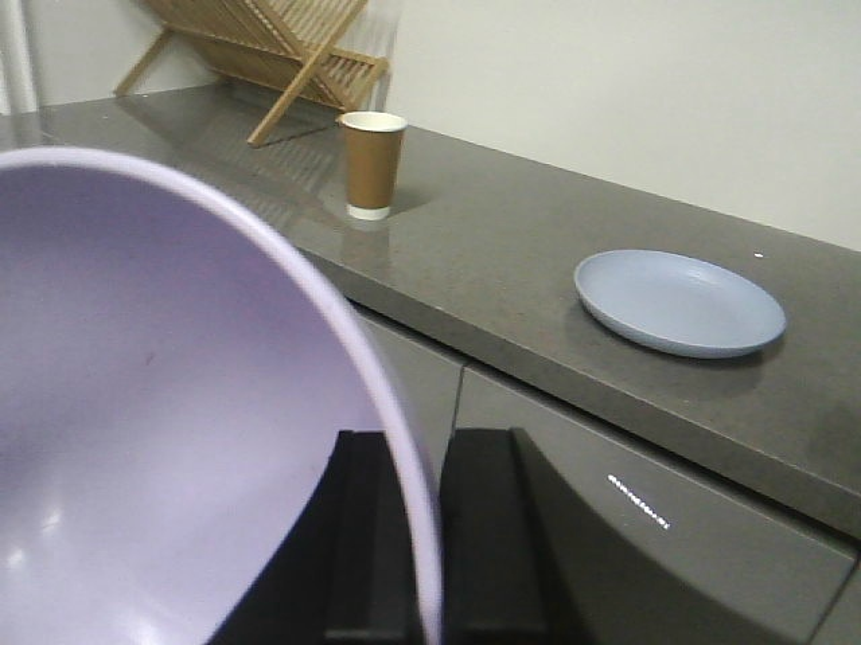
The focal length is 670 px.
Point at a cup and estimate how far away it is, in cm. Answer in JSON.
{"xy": [371, 133], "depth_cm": 85.7}
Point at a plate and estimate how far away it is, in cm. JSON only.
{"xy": [680, 305], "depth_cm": 77.6}
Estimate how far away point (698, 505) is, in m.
0.622
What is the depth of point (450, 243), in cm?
88.5
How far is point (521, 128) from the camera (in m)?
1.265
